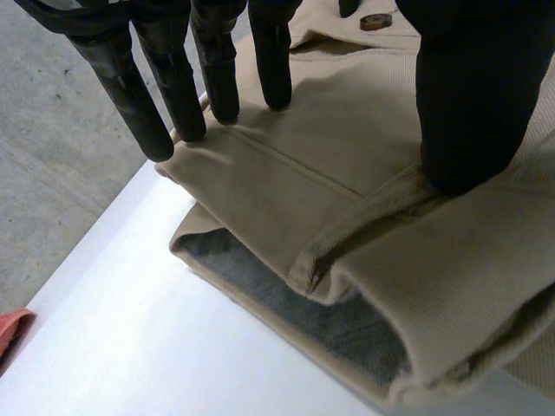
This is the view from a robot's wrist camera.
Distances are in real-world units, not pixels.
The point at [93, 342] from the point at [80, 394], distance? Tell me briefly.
Roughly 40 mm in a straight line.
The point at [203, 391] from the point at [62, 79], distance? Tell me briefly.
Roughly 531 mm in a straight line.
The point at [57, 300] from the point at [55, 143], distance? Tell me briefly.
Roughly 245 mm in a straight line.
